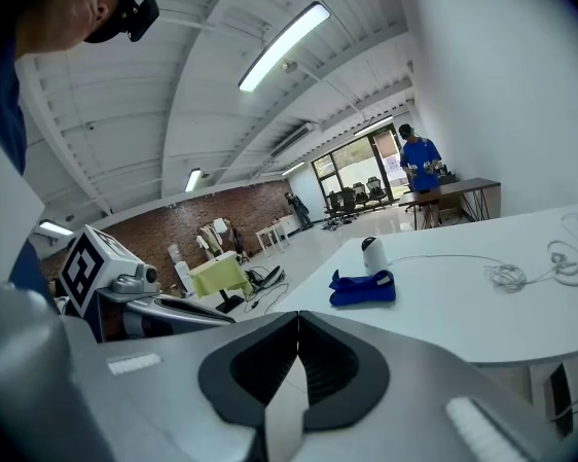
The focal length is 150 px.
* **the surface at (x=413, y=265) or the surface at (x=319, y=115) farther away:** The surface at (x=319, y=115).
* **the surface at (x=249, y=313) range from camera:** 1.85 meters.
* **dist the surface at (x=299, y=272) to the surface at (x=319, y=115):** 3.52 meters.
